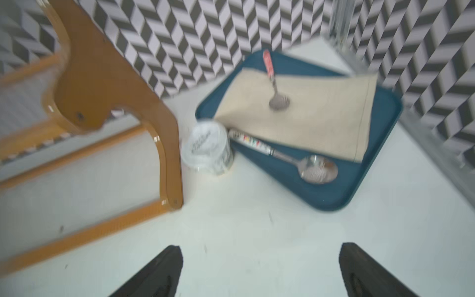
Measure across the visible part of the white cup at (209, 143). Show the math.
True size ≈ 7.0 cm
Endpoints: (203, 170), (215, 120)
Size in the image = sqrt((215 - 203)^2 + (170 - 120)^2) = 51 px
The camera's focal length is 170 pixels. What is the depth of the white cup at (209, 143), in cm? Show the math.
Distance = focal length * true size / size in the image = 170 * 7.0 / 51 = 23.3 cm
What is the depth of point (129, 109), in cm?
21.6
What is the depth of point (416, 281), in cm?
17.4
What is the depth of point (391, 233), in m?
0.195
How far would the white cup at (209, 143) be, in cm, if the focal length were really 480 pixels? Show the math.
Distance = focal length * true size / size in the image = 480 * 7.0 / 51 = 65.9 cm
